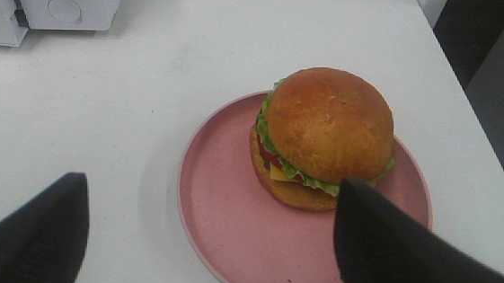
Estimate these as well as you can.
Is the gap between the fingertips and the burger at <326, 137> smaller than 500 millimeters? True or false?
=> True.
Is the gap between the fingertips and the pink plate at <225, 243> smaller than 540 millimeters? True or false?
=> True.
